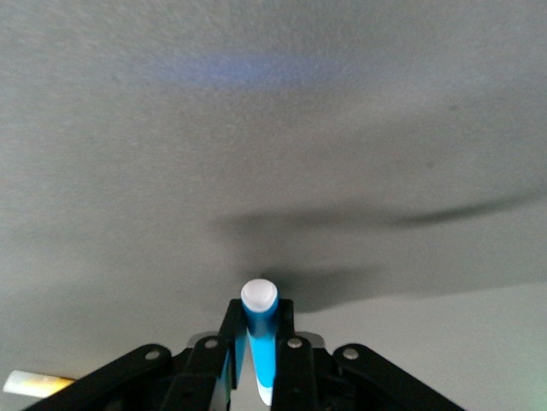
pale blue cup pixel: not found
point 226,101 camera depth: 4 inches
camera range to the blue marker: 6 inches
